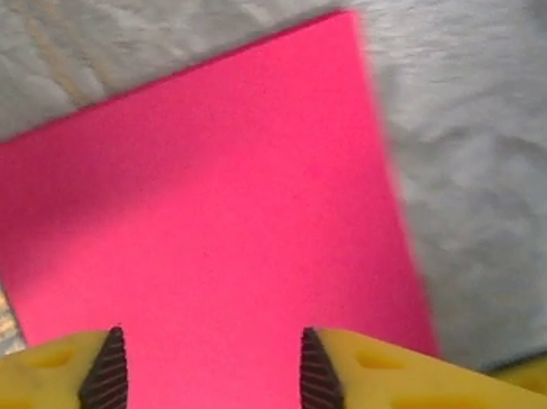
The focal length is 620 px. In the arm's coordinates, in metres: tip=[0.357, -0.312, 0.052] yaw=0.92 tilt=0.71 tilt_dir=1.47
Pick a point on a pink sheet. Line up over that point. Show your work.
Pink sheet: at (197, 209)
Going straight down, the gripper lands at: (111, 298)
Offset right in the image ≈ 0.020 m
Offset up in the image ≈ 0.015 m
Image right, in the arm's axes = (cos(yaw), sin(yaw)) = (cos(0.92), sin(0.92)) = (0.606, 0.796)
Image up, in the arm's axes = (-sin(yaw), cos(yaw)) = (-0.796, 0.606)
Move = offset right · image right + offset up · image up = 0.020 · (0.606, 0.796) + 0.015 · (-0.796, 0.606) = (0.000, 0.025) m
New position = tip + move = (0.357, -0.312) + (0.000, 0.025) = (0.357, -0.287) m
Length of the move = √(0.000² + 0.025²) = 0.025 m
Lined up to begin with (within 0.02 m)? 0.025 ≥ 0.02, so no
